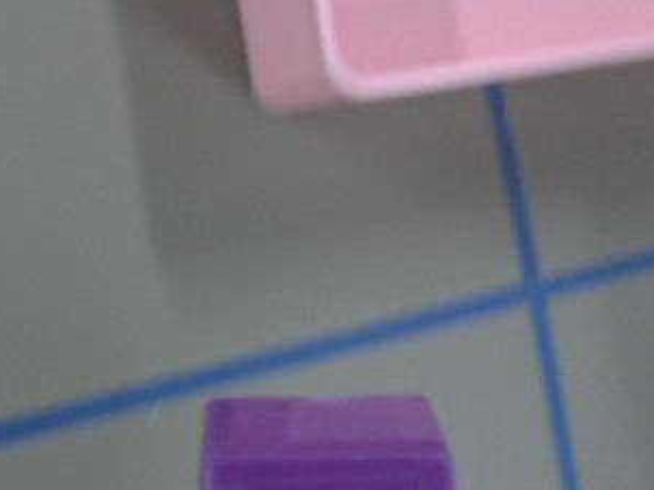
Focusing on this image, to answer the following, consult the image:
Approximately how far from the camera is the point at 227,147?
1.414 feet

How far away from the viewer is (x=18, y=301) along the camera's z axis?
0.40 metres

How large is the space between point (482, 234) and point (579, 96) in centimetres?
8.7

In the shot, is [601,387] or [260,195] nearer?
[260,195]

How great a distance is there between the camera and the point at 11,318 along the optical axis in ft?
1.29

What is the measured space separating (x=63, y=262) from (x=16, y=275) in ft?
0.06

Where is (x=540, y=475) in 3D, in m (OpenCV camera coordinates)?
(0.101, 0.110, 0.487)

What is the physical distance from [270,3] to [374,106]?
8.9 centimetres

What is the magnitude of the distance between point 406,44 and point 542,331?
0.15 metres

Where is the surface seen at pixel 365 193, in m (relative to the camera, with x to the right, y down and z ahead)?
(0.017, -0.023, 0.456)

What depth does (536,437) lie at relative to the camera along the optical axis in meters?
0.49

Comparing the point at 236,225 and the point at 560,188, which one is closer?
the point at 236,225

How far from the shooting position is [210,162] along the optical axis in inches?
16.84

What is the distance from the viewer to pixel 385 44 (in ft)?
1.51

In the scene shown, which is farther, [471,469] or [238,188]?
[471,469]

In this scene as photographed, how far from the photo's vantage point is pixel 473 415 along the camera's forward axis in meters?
0.47

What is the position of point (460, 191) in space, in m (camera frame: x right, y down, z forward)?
(0.062, -0.025, 0.475)

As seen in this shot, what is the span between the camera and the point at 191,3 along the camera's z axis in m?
0.43

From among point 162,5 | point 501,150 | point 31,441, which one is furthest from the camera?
point 501,150

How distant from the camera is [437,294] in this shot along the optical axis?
468 millimetres

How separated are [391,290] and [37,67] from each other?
18.3 centimetres

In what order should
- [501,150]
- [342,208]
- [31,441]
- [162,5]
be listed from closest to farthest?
[31,441]
[162,5]
[342,208]
[501,150]

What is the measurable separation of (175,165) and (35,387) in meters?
0.11
